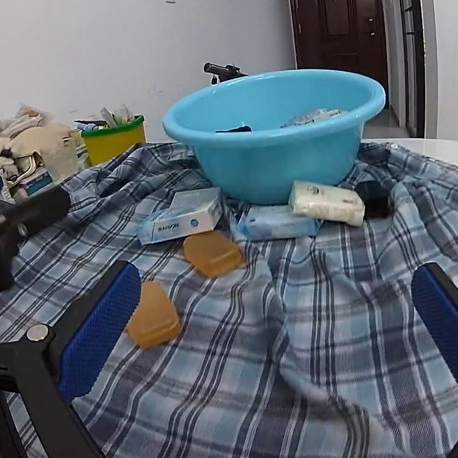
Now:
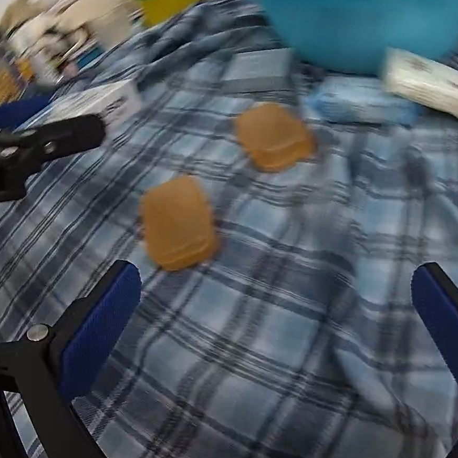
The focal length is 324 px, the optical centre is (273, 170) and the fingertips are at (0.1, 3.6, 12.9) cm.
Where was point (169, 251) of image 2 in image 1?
[144, 331]
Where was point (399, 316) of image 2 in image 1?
[323, 353]
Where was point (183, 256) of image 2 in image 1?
[156, 334]
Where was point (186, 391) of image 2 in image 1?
[174, 424]
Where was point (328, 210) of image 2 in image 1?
[261, 292]
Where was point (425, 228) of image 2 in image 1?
[331, 298]
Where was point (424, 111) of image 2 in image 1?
[323, 223]
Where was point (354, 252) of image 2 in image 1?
[283, 317]
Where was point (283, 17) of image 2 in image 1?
[210, 163]
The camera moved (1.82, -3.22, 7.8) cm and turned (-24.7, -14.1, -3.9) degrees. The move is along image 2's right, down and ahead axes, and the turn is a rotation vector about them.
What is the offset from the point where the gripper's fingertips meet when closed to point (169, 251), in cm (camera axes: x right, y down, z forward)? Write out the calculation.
Same point in image 1: (144, 331)
Lens distortion: too large to triangulate
Estimated depth ≈ 17.2 cm
Right of the camera ≈ -5.9 cm
Down from the camera ≈ 4.6 cm
Offset = (right, down, depth) - fingertips = (-5.9, 4.6, 17.2) - (0.1, 3.6, 12.9) = (-6.0, 1.0, 4.3) cm
Between the fingers? no
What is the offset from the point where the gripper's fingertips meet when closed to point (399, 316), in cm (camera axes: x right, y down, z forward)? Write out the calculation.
Same point in image 1: (323, 353)
Lens distortion: too large to triangulate
Estimated depth ≈ 13.6 cm
Right of the camera ≈ 6.1 cm
Down from the camera ≈ 7.0 cm
Offset = (right, down, depth) - fingertips = (6.1, 7.0, 13.6) - (0.1, 3.6, 12.9) = (6.0, 3.4, 0.7) cm
Between the fingers? no
